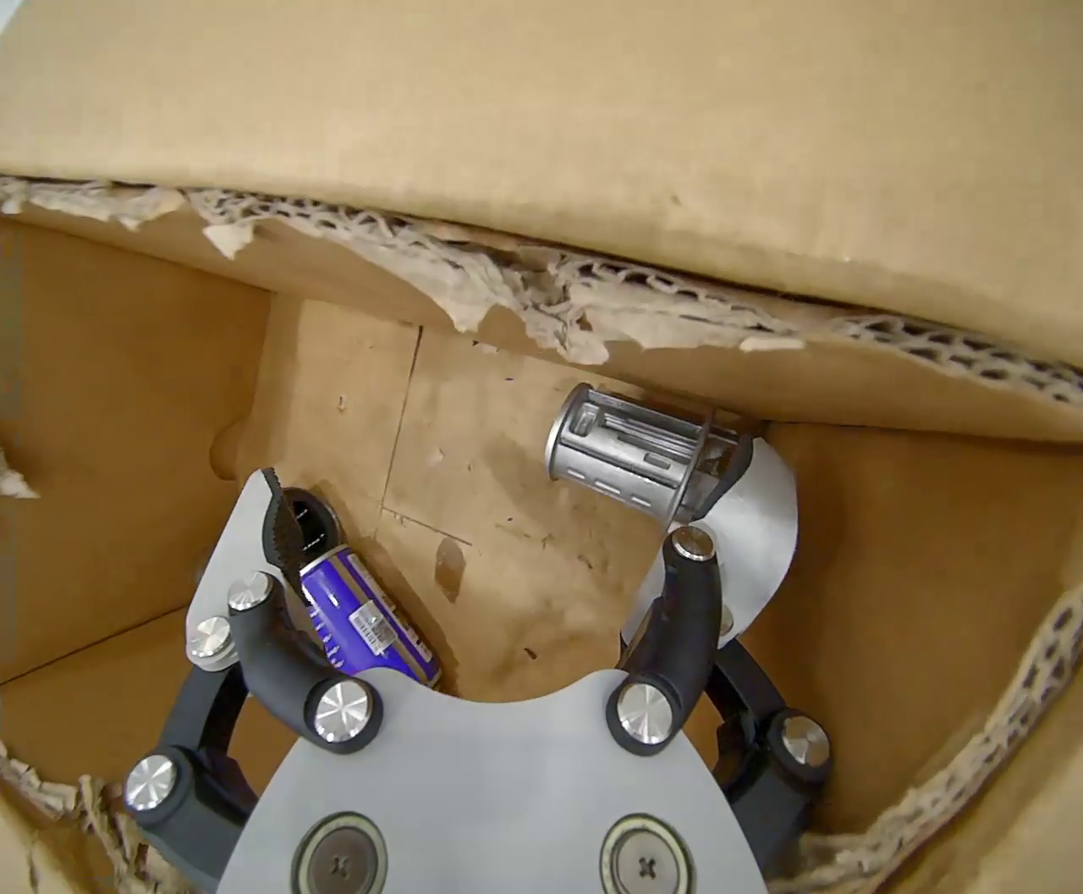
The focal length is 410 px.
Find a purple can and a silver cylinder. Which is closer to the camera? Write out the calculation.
Purple can: at (374, 615), depth ≈ 22.3 cm
Silver cylinder: at (621, 458), depth ≈ 15.2 cm
Compare the depths: 15.2 < 22.3
Answer: silver cylinder
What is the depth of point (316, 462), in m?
0.26
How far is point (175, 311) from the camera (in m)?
0.21
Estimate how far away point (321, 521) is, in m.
0.25
